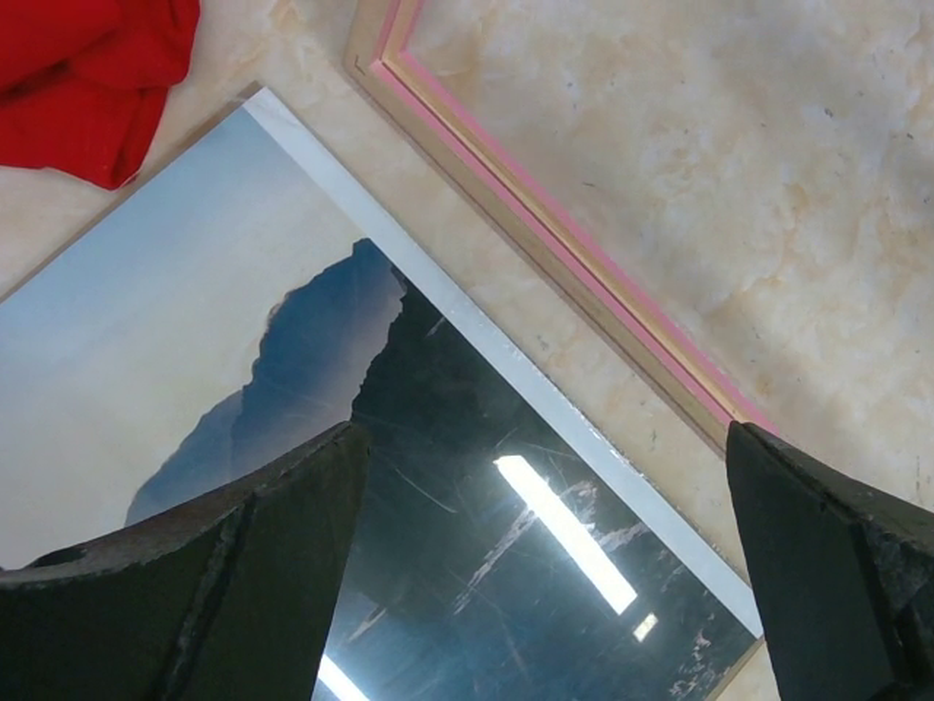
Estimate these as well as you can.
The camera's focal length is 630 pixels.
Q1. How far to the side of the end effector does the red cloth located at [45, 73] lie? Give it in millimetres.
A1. Should be 216 mm to the left.

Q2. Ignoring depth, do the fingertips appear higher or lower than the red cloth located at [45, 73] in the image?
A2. In the image, the fingertips appear lower than the red cloth located at [45, 73].

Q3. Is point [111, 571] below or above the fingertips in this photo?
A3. In the photo, point [111, 571] is below the fingertips.

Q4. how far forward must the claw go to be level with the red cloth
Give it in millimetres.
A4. The red cloth is 184 mm ahead.

